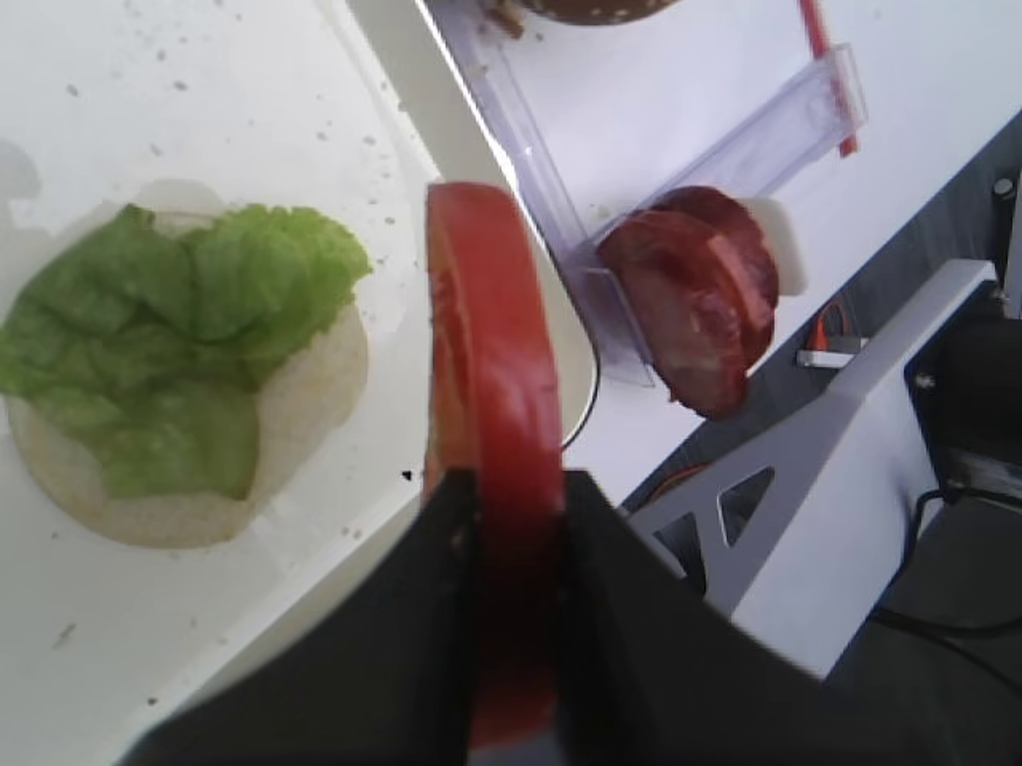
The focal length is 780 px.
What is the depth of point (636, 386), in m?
0.319
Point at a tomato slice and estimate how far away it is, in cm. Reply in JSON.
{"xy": [492, 497], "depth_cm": 10.0}
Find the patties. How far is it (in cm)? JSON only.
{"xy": [687, 305], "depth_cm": 23.2}
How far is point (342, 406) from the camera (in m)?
0.232
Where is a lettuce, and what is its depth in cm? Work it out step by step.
Location: (168, 342)
Opposite edges: (96, 459), (241, 207)
Span in the image = sqrt((241 - 96)^2 + (459 - 207)^2) = 291 px
Physical span ≈ 7.1 cm
Depth = focal length * physical span / span in the image = 780 * 7.1 / 291 = 19.0 cm
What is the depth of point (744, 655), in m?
0.069
